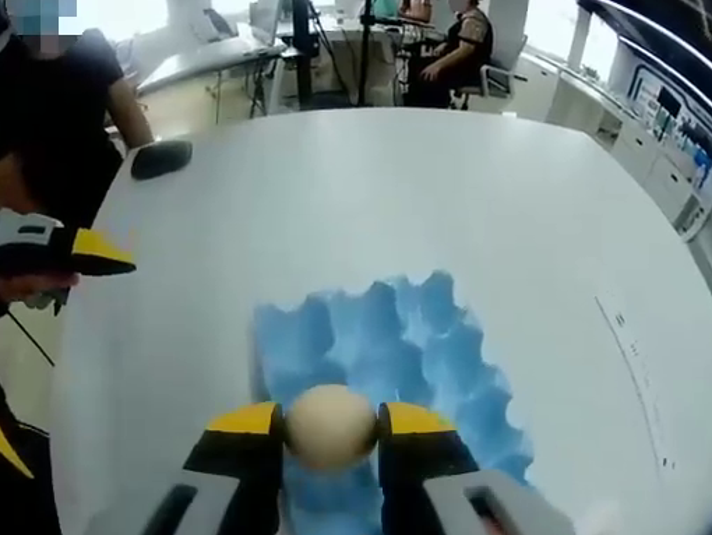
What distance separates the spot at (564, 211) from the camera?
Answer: Approximately 34.9 cm.
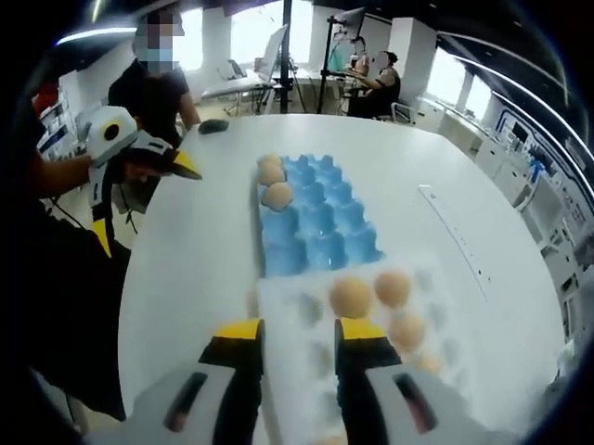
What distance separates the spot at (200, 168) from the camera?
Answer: Approximately 37.3 cm.
